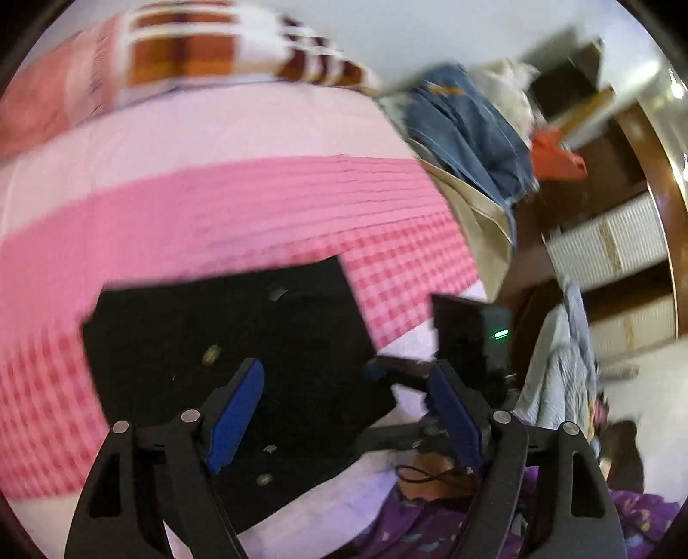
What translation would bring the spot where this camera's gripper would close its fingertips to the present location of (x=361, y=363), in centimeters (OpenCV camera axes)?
(2.1, 5.0, 17.5)

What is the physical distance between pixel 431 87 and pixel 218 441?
0.96m

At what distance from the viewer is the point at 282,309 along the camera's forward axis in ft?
0.89

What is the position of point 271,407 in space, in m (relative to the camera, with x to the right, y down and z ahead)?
(-0.071, 0.114, 0.236)

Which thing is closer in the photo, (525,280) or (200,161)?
(200,161)

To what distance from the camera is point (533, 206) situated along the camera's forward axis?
3.22 metres

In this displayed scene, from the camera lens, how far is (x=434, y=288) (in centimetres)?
43.4

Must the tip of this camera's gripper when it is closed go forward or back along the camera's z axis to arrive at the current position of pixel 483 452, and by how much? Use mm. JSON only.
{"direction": "back", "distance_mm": 74}

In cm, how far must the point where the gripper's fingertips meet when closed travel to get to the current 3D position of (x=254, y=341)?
14.5

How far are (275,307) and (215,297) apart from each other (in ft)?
0.21

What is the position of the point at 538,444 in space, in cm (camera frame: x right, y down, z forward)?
(5.7, 4.5, 5.3)

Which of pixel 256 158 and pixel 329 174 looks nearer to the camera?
pixel 256 158

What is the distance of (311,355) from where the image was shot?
275 millimetres

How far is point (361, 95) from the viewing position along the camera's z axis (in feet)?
1.69

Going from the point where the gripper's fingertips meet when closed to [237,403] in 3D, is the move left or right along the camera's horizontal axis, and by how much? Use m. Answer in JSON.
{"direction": "left", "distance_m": 0.037}

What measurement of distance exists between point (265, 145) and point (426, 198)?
1.089ft

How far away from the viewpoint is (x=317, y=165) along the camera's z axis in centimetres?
36.9

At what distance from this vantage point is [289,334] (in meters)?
0.27

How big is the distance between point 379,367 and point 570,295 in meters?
2.05

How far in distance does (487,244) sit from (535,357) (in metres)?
0.82

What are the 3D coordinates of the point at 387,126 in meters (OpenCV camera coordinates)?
(0.099, -0.379, 0.517)

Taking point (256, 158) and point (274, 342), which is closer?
point (274, 342)

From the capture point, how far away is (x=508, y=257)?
0.73 metres

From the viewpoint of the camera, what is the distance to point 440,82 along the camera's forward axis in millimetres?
615

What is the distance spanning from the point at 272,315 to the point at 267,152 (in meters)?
0.23

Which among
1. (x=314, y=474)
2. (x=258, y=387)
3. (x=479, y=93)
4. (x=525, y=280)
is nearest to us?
(x=258, y=387)

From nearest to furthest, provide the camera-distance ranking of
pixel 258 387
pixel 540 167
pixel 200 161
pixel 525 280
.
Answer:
pixel 258 387 < pixel 200 161 < pixel 540 167 < pixel 525 280
